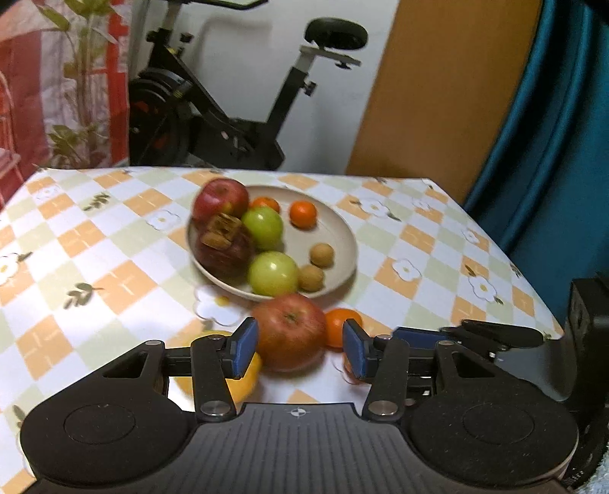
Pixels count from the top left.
What's the depth of the point at <341, 311> in this frame (cm)? A rough figure will do.
23
Where along the depth axis is the point at <407, 64>, counting from the camera (cm)? A rough figure will do.
43
the depth at the point at <527, 150> (cm)? A rough figure will do.
44
Which is closer to the camera if you compare the point at <481, 255> and the point at <124, 138>?
point at <481, 255>
i need the depth for the point at <364, 139>
I need it in cm. A rough figure will do.
56
From the camera, how far is the point at <473, 376> (cm)? A rough figure will do.
7
